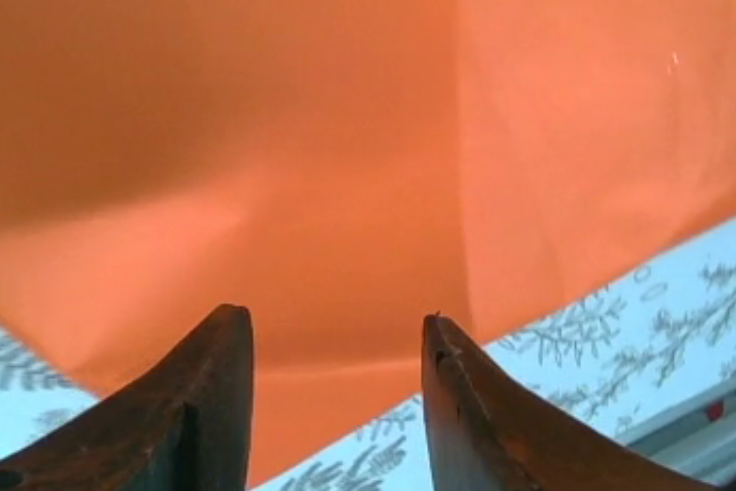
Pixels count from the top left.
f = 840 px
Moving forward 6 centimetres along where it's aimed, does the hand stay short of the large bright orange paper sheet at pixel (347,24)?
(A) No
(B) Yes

(B)

